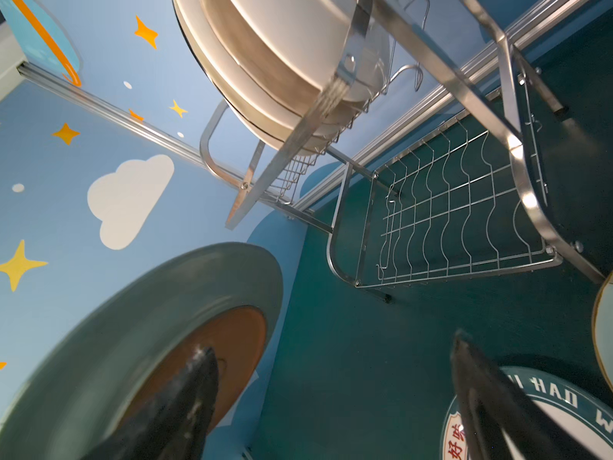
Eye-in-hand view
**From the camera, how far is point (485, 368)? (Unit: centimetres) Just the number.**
7.6

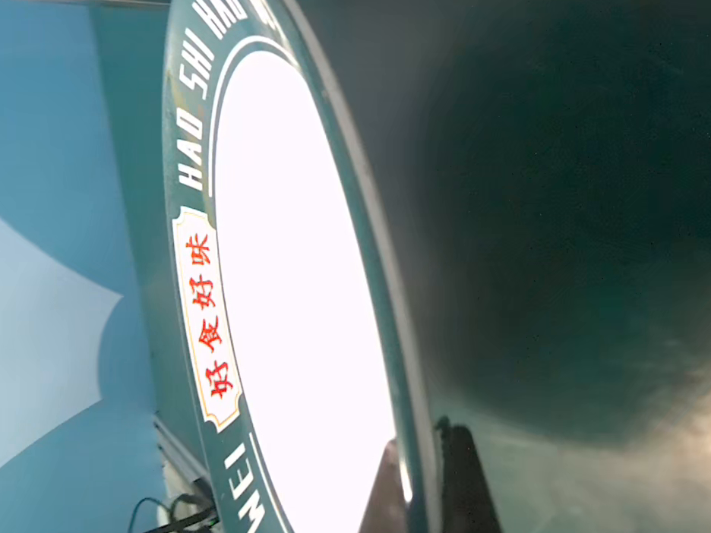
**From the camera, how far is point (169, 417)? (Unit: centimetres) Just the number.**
73.8

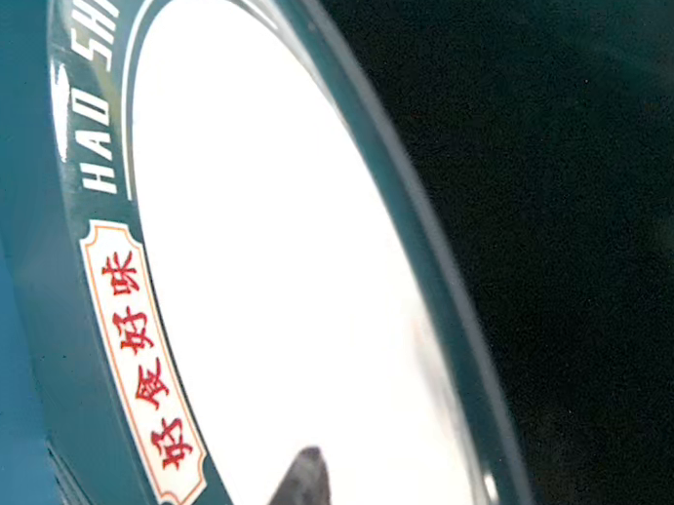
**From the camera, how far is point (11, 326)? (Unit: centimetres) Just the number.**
76.3

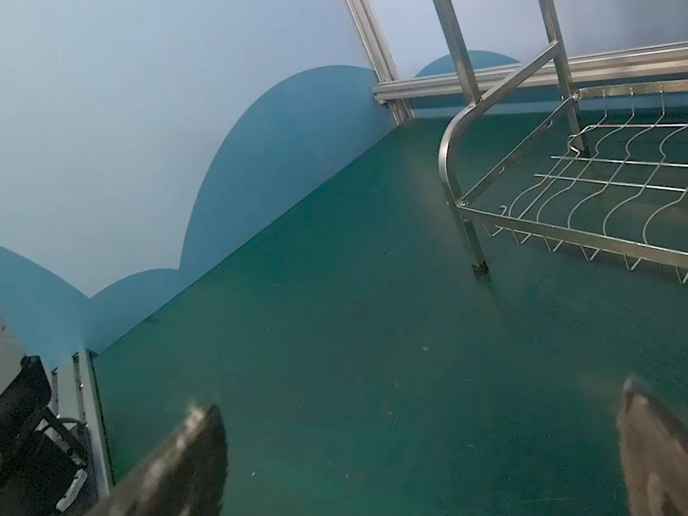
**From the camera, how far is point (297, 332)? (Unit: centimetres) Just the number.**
54.3

